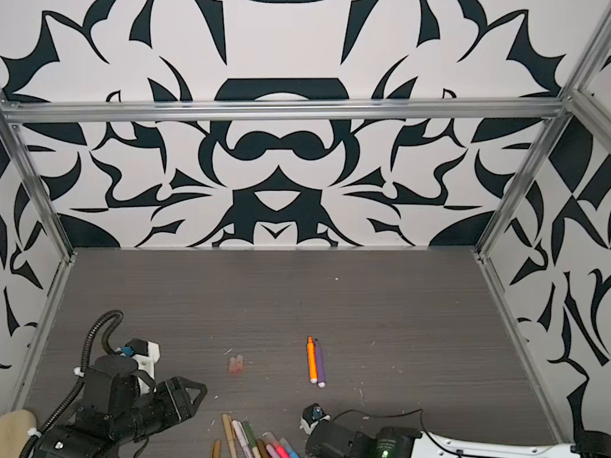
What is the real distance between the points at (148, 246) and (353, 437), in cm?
84.8
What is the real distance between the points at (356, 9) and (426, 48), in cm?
16.6
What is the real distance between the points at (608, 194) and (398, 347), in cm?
50.2
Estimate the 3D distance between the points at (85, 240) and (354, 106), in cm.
79.5
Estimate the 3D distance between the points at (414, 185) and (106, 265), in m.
0.857
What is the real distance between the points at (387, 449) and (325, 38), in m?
0.752
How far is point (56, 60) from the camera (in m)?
0.883
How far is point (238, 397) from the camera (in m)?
0.961
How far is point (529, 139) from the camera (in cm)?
101.3
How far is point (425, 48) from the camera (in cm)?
87.1
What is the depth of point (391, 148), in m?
1.050
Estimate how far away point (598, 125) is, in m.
0.836
